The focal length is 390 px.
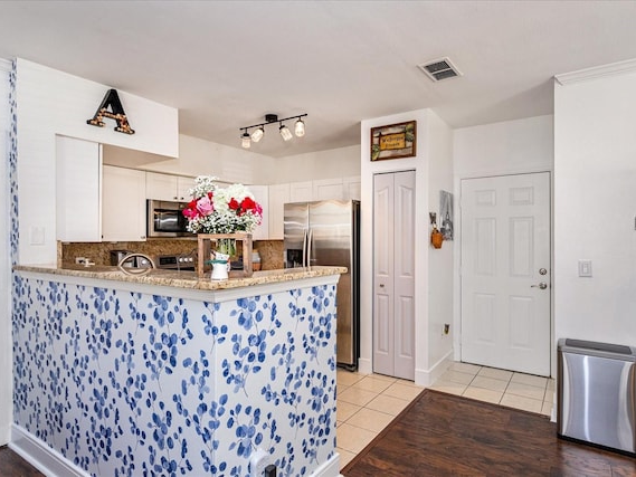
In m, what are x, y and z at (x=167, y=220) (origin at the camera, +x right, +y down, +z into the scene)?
(-1.61, -0.19, 4.25)

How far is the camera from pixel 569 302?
2.79 meters

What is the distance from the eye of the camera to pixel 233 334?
1626 mm

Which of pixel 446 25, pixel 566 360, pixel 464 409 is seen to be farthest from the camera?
pixel 464 409

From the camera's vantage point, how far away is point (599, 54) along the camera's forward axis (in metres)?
2.46

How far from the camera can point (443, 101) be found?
3.36 metres

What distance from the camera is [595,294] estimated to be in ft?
8.87

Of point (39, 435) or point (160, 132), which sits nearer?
point (39, 435)

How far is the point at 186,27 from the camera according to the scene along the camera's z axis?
7.35ft

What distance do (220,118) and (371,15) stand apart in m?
2.19

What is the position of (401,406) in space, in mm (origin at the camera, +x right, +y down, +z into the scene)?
(693, 1379, 3174)

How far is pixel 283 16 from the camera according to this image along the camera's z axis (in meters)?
2.11

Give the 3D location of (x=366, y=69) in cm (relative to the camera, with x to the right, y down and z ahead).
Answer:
(34, -120, 275)

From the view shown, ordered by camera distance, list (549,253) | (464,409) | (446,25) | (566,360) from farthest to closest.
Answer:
(549,253)
(464,409)
(566,360)
(446,25)

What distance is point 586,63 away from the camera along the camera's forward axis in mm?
2580

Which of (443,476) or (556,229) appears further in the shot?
(556,229)

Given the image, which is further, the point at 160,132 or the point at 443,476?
the point at 160,132

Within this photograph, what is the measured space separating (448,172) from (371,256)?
1.25 meters

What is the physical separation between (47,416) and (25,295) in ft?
2.55

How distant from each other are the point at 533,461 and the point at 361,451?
1.06 m

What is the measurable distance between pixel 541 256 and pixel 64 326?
3.96 meters

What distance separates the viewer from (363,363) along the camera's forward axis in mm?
4014

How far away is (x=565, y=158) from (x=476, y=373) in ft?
7.38
